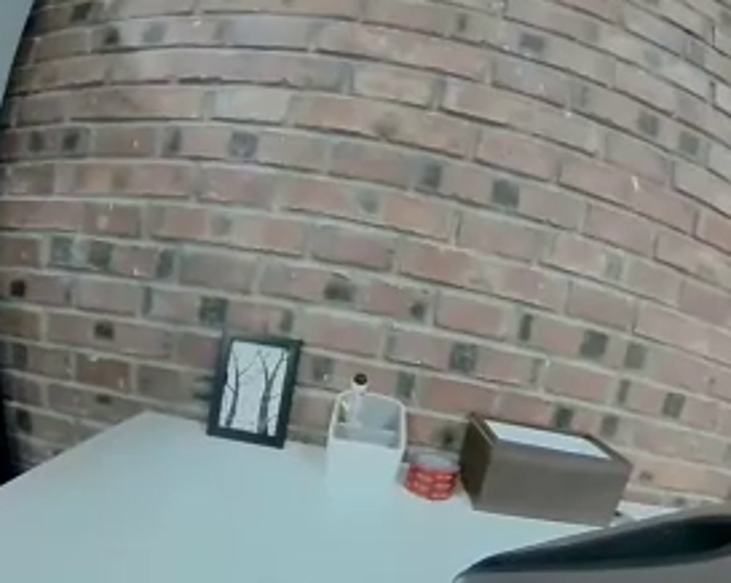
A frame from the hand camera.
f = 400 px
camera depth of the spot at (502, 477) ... 42 centimetres.
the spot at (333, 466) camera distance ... 44 centimetres.
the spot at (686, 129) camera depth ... 55 centimetres.
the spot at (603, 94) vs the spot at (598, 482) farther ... The spot at (603, 94).
